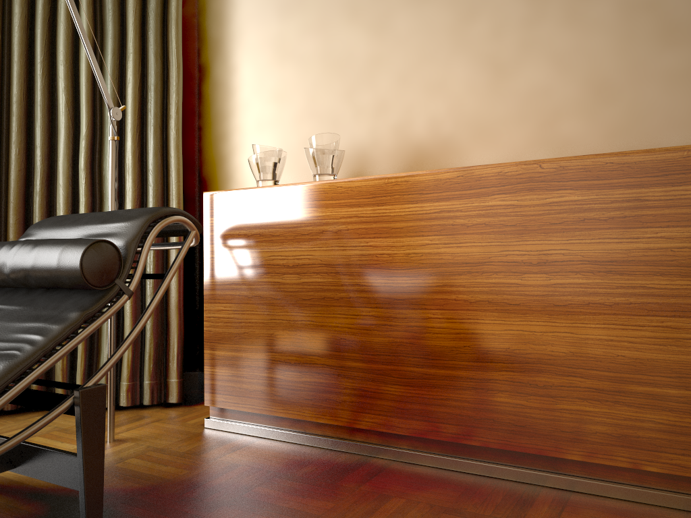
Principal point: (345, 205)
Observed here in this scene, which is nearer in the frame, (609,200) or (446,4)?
(609,200)

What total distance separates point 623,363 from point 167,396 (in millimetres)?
1866

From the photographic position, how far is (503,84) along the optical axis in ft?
7.17

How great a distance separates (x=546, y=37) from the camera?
6.94ft

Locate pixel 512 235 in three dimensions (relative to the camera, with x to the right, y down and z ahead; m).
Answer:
(0.48, 0.09, 1.70)

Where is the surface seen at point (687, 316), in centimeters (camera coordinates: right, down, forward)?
(84, 27, 147)

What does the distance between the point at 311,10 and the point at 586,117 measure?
4.20 feet

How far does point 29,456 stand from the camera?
61.0 inches

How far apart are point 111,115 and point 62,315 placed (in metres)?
0.94

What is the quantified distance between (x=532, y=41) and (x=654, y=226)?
903mm

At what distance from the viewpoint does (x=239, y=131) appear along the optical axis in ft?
9.24

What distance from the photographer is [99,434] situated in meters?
1.45

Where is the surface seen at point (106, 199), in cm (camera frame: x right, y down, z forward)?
(-105, -2, 262)

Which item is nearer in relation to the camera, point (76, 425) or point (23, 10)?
point (76, 425)

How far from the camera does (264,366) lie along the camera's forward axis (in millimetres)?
2116

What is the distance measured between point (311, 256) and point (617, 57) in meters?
1.22

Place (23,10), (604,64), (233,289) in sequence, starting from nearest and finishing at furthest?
(604,64)
(233,289)
(23,10)

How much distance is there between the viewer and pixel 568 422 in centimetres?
159

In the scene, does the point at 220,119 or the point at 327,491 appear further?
the point at 220,119

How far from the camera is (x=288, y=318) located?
81.8 inches

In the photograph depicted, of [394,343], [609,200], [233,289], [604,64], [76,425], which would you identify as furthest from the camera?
[233,289]

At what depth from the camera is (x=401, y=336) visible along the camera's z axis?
1856 mm

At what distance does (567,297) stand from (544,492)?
52 cm
